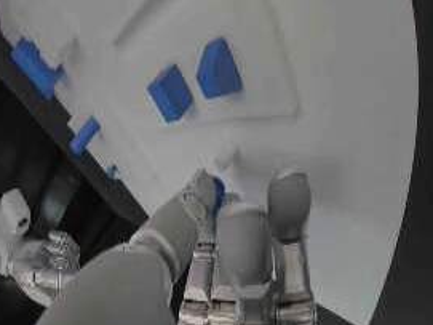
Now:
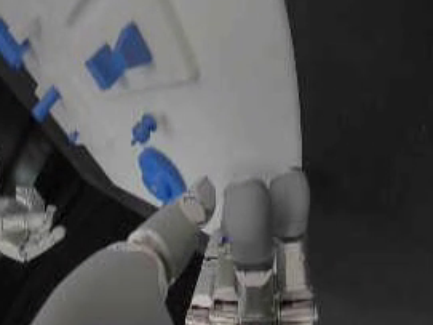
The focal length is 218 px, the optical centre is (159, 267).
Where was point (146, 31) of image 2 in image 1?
[237, 49]
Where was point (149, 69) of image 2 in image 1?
[236, 98]
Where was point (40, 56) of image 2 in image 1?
[76, 83]
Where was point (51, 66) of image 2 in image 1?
[90, 94]
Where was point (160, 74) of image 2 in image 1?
[249, 105]
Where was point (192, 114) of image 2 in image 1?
[279, 153]
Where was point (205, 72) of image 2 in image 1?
[307, 107]
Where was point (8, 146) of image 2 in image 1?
[36, 182]
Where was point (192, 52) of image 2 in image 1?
[294, 80]
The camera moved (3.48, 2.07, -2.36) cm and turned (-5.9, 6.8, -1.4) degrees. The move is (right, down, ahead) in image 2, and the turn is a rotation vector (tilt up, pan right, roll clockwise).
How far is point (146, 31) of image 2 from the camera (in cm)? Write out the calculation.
Same point in image 1: (237, 49)
Lens distortion: too large to triangulate
Estimated depth ~ 9.2 cm
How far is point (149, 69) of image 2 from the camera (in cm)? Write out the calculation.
Same point in image 1: (236, 98)
Lens distortion: too large to triangulate
Estimated depth ~ 11.4 cm
